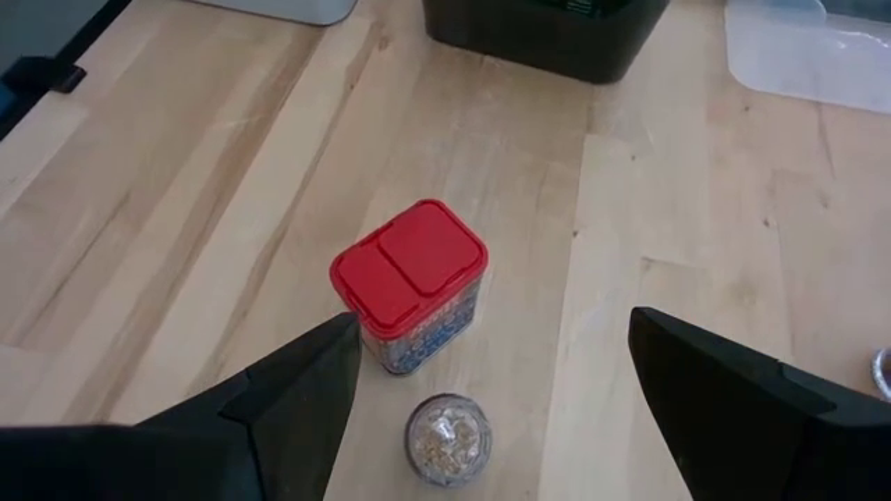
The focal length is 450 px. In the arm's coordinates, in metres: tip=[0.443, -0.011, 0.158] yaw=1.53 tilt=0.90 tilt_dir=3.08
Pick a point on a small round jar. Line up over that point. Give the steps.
Small round jar: pixel (448, 439)
Where the gripper would land: (465, 415)
Error right in the picture: about -0.008 m
Error up in the picture: about -0.009 m
Picture right, in the arm's axes = (cos(yaw), sin(yaw)) = (cos(1.53), sin(1.53)) = (0.041, 0.999)
Picture up, in the arm's axes = (-sin(yaw), cos(yaw)) = (-0.999, 0.041)
Move = error right * picture right + error up * picture up = -0.008 * (0.041, 0.999) + (-0.009) * (-0.999, 0.041) = (0.009, -0.008) m
Target = tip + move = (0.443, -0.011) + (0.009, -0.008) = (0.452, -0.019) m
Length of the move = sqrt(0.009^2 + (-0.008)^2) = 0.012 m
Lined up before moving (within 0.02 m)? 0.012 < 0.02, so yes
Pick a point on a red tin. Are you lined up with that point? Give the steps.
Red tin: pixel (411, 284)
Where the gripper would land: (465, 415)
Error right in the picture: about -0.025 m
Error up in the picture: about 0.050 m
Picture right, in the arm's axes = (cos(yaw), sin(yaw)) = (cos(1.53), sin(1.53)) = (0.041, 0.999)
Picture up, in the arm's axes = (-sin(yaw), cos(yaw)) = (-0.999, 0.041)
Move = error right * picture right + error up * picture up = -0.025 * (0.041, 0.999) + 0.050 * (-0.999, 0.041) = (-0.051, -0.023) m
Target = tip + move = (0.443, -0.011) + (-0.051, -0.023) = (0.392, -0.034) m
Length of the move = sqrt((-0.051)^2 + (-0.023)^2) = 0.056 m
Lined up (within 0.02 m)? 0.056 >= 0.02, so no
